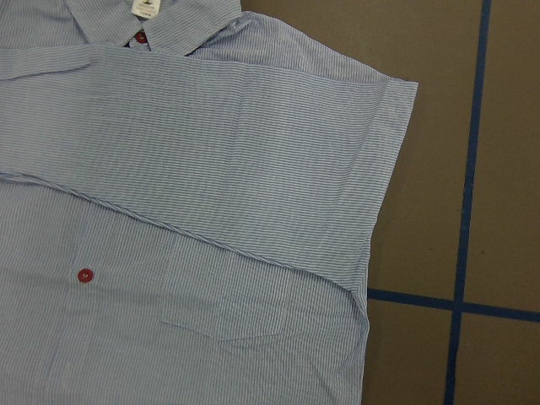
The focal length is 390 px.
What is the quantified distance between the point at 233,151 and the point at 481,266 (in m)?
0.28

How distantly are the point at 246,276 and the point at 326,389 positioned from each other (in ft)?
0.42

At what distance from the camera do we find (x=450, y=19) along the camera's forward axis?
42.7 centimetres

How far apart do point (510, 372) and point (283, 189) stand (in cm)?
28.8

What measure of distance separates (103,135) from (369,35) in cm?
29.2

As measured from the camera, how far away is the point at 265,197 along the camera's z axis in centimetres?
37.9

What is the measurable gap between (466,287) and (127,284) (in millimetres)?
329

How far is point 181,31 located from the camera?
394mm

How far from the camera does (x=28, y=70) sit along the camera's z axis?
37.7cm

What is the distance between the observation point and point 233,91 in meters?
0.39

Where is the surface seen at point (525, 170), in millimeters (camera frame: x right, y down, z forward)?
(269, -33, 412)

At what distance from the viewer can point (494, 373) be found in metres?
0.38

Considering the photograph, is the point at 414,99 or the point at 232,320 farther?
the point at 414,99

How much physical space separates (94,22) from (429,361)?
18.40 inches

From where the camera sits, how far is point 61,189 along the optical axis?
0.37m

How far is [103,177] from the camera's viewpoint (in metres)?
0.37

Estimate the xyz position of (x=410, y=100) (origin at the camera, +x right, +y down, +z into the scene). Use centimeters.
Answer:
(14.2, -10.3, 39.9)

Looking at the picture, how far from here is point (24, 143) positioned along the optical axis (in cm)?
36.9

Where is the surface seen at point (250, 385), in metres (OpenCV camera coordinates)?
(-0.019, 0.169, 0.357)

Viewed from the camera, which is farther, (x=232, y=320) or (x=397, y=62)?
(x=397, y=62)
